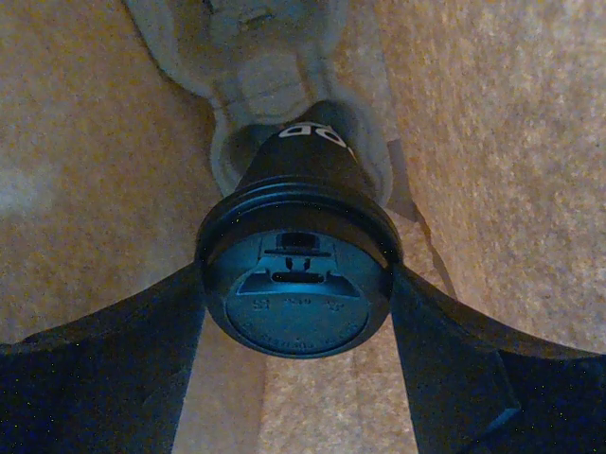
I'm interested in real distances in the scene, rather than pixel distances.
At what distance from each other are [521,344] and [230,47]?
21.1 cm

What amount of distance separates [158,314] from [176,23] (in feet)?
0.56

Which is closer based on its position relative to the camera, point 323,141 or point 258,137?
point 323,141

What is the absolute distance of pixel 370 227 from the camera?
0.467 feet

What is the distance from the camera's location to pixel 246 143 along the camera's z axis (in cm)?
23.8

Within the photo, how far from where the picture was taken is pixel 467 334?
0.08 meters

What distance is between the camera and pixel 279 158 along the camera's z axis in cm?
18.0

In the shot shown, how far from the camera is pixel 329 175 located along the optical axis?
0.16 meters

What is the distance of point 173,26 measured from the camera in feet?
0.65

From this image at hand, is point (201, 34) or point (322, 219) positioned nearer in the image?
point (322, 219)

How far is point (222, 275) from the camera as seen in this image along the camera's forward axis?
13.7cm

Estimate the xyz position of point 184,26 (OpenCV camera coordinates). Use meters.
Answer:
(-0.070, -0.110, 0.205)

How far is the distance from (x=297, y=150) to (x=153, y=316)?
0.11 m

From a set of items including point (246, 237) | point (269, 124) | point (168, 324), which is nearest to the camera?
point (168, 324)

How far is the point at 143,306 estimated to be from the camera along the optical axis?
0.322 ft

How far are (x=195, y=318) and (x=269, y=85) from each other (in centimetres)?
14.5

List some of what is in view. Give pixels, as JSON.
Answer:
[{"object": "takeout coffee", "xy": [295, 307]}]

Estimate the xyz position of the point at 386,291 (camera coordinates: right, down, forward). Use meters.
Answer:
(0.030, 0.026, 0.143)
